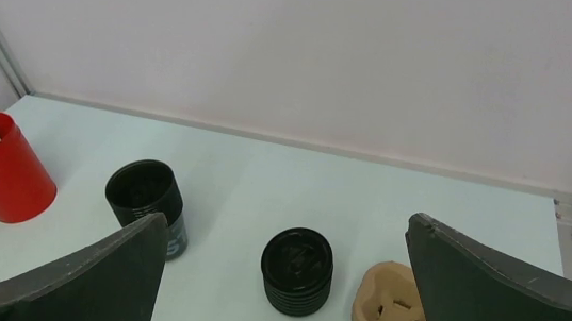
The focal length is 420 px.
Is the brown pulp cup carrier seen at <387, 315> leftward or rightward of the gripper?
Right
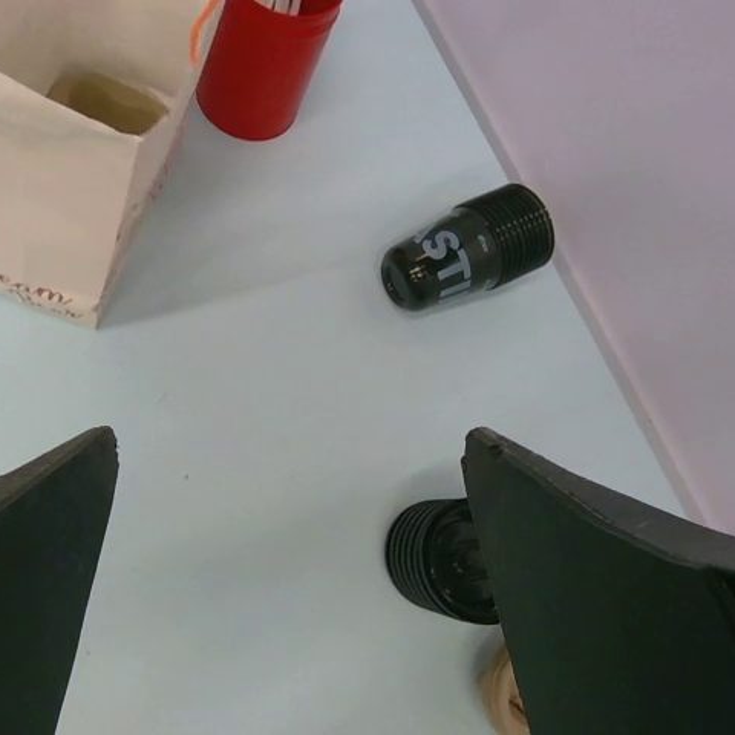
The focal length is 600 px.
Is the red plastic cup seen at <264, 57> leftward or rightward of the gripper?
Left
